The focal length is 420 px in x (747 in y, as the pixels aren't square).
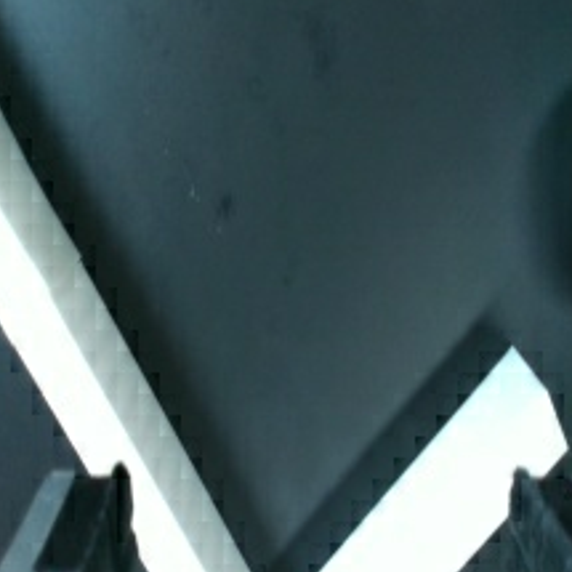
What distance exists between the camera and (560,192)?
0.657ft

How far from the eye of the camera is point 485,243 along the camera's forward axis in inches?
8.01

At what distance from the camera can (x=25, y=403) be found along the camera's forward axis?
213 millimetres

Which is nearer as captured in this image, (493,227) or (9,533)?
(493,227)

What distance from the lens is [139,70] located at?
7.39 inches

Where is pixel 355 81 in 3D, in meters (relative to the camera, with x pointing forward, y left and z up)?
(0.190, -0.031, 0.052)

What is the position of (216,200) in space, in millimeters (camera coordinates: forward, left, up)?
(198, 33, 23)

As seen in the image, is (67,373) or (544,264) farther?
(544,264)

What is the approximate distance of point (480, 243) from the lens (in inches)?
8.01

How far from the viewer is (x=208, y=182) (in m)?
0.196

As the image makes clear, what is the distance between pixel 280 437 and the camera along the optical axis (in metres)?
0.220

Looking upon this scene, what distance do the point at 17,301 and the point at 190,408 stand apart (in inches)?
3.16

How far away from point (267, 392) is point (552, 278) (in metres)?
0.145

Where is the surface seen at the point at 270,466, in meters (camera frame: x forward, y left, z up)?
(0.222, 0.008, -0.054)

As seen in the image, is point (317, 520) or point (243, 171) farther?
point (317, 520)

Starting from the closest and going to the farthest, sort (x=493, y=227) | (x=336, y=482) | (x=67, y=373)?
(x=67, y=373), (x=493, y=227), (x=336, y=482)

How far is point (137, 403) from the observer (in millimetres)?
198

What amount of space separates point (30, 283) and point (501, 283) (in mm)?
213

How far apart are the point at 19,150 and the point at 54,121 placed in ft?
0.057

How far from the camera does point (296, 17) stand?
0.607ft

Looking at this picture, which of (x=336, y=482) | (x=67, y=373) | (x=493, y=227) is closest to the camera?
(x=67, y=373)

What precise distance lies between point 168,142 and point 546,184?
0.178 metres

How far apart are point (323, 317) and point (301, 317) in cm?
1.1
